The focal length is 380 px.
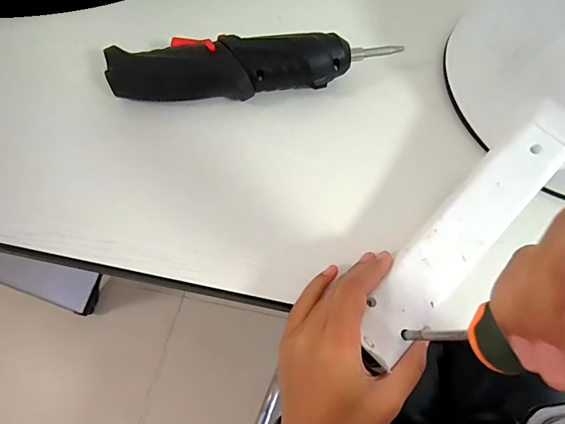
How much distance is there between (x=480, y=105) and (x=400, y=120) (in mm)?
63

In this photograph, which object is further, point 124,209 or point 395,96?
point 395,96

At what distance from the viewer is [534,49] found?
0.25 metres

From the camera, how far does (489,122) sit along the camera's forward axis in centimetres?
29.1

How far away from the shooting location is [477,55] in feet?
0.97

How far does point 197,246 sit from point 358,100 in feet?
0.62

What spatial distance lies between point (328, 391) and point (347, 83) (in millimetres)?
256

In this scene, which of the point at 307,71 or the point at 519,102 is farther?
the point at 307,71

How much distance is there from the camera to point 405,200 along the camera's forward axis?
0.972 feet

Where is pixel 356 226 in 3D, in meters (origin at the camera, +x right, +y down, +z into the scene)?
(0.057, 0.011, 0.292)

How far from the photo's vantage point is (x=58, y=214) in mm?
287

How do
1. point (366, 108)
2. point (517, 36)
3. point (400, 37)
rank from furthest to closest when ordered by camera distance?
point (400, 37) → point (366, 108) → point (517, 36)

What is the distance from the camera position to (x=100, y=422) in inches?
39.43

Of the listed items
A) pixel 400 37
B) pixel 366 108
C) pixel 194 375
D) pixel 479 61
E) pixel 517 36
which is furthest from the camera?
pixel 194 375

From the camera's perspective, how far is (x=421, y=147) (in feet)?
1.03

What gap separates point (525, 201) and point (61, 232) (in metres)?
0.32

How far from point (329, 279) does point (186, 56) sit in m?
0.20

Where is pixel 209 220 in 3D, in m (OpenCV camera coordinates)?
(-0.054, 0.006, 0.286)

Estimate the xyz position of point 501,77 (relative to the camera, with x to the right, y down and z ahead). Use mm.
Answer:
(161, -99, 276)

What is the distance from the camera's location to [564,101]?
0.25m

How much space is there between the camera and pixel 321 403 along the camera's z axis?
0.20m

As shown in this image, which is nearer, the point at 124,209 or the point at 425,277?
the point at 425,277

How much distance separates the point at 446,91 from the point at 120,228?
0.29m
